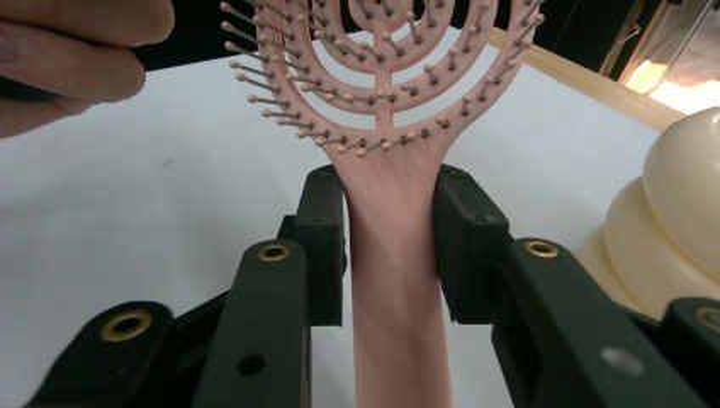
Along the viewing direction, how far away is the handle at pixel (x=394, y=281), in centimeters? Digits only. 9.3
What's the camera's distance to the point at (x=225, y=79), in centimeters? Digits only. 34.9
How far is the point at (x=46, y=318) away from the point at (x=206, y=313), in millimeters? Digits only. 167
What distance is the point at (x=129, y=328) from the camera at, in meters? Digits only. 0.060
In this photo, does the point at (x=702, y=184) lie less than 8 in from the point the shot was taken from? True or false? true
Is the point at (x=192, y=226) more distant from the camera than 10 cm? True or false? true
